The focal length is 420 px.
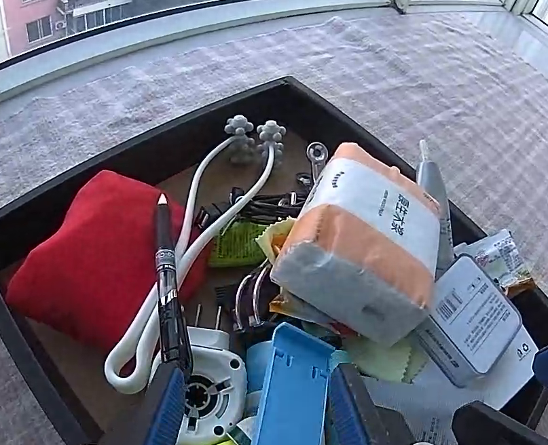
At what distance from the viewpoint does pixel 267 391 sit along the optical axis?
7.22 inches

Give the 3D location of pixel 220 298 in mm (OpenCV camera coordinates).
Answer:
(-36, 51, 272)

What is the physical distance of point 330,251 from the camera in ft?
0.69

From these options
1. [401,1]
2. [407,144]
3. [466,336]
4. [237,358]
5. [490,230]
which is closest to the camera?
[237,358]

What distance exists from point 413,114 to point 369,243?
328 millimetres

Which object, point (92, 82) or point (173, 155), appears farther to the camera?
point (92, 82)

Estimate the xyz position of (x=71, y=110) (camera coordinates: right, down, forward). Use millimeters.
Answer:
(-200, -116, 374)

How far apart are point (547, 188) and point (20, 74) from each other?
2.143ft

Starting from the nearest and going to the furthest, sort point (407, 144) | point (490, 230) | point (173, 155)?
point (173, 155) → point (490, 230) → point (407, 144)

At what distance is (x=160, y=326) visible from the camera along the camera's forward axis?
0.20 m

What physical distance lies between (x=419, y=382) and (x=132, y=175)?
0.25 metres

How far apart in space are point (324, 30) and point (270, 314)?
495mm

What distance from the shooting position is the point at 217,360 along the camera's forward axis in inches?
7.95

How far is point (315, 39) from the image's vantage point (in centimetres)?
55.5

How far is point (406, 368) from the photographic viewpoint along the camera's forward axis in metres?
0.23

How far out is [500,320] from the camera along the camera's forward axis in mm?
243

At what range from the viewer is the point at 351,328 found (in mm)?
234

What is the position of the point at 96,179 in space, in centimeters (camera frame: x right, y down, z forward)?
(-12.0, -3.1, 26.4)

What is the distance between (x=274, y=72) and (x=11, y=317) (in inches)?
15.32

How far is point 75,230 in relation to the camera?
23.2 cm

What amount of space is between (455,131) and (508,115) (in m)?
0.16

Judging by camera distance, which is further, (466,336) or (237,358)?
(466,336)
